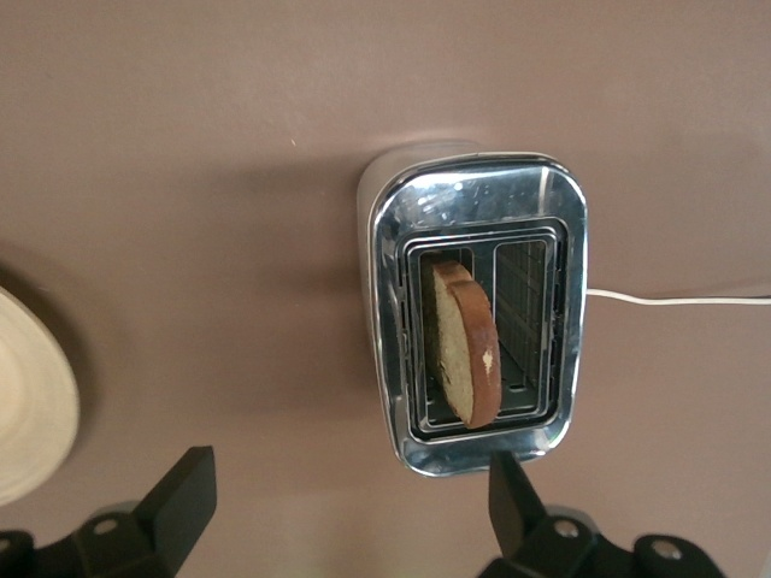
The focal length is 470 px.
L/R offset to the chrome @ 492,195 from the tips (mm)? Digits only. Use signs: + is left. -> -80
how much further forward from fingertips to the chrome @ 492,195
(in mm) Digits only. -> 153
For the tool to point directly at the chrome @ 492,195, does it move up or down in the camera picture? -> up
